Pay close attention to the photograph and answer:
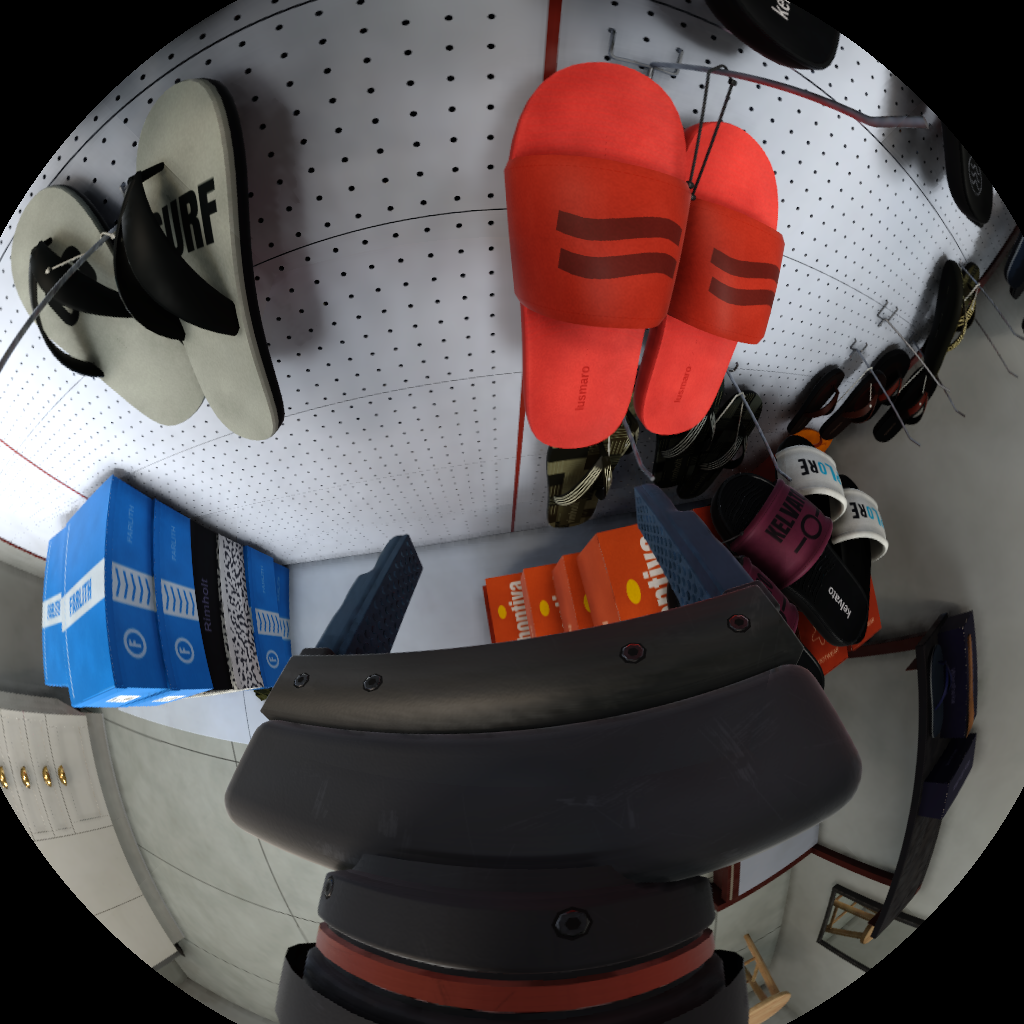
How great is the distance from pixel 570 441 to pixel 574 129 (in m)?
0.226

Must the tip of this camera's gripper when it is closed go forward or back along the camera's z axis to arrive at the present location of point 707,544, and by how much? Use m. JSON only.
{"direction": "back", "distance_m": 0.059}

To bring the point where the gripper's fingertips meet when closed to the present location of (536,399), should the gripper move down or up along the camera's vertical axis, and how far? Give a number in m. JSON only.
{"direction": "up", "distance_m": 0.088}

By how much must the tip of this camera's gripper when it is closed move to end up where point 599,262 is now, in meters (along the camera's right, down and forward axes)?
(0.038, -0.129, -0.017)

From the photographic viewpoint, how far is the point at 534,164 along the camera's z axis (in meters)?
0.108

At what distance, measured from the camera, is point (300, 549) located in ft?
2.592

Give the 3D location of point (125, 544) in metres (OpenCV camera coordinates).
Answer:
(-0.592, 0.050, 0.297)

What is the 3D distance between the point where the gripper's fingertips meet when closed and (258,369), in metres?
0.196

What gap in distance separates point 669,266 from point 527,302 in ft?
0.271

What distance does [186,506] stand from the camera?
47.0cm

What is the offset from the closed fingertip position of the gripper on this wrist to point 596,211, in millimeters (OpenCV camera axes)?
(35, -149, -34)

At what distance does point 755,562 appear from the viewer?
31.9cm

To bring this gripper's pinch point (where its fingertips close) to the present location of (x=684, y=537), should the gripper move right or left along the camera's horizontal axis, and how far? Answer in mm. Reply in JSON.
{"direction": "right", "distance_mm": 49}

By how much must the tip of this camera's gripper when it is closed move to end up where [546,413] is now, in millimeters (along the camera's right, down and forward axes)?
(21, -81, 100)

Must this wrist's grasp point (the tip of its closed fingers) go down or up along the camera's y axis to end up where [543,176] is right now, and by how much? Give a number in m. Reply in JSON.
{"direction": "up", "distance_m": 0.167}

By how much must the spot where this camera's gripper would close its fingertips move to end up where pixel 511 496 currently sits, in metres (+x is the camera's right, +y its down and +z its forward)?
(-0.006, -0.040, 0.567)

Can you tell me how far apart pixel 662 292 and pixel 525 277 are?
0.246ft

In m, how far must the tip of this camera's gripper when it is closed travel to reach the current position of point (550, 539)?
0.790

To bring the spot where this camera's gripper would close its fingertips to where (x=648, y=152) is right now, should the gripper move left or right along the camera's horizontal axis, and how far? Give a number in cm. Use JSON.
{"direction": "right", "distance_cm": 7.3}

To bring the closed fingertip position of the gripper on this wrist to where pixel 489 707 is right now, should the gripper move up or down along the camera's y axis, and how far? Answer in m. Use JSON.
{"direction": "down", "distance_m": 0.024}
